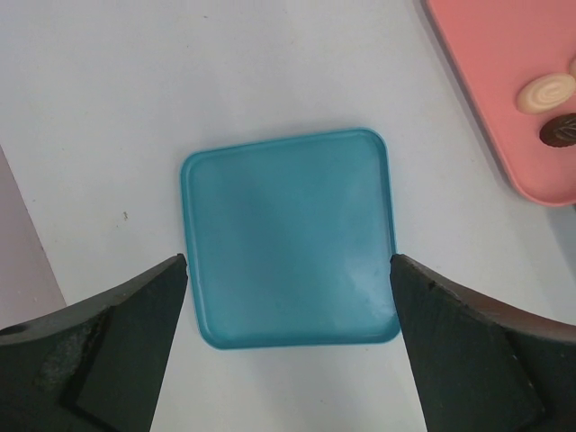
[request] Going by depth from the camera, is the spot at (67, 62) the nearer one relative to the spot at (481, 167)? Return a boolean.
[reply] false
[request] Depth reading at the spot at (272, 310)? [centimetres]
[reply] approx. 32.8 cm
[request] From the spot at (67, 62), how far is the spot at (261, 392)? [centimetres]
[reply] approx. 37.4 cm
